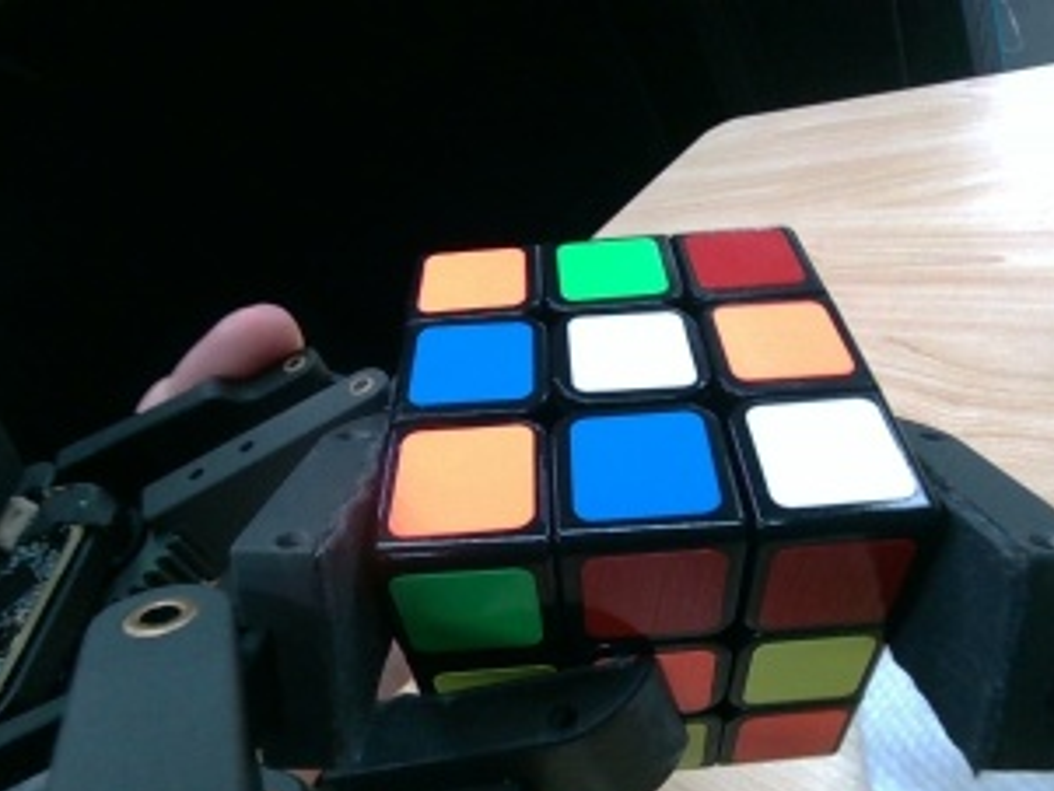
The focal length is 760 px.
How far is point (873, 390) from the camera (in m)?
0.087
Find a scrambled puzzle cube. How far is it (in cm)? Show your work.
Pixel: (656, 498)
Endpoints: (380, 520), (922, 483)
Size in the image = sqrt((922 - 380)**2 + (520 - 483)**2) = 543 px
Actual size ~ 5.5 cm
Depth = focal length * actual size / size in the image = 760 * 5.5 / 543 = 7.7 cm
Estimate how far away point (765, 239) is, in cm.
11.2
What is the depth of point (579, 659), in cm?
8.5
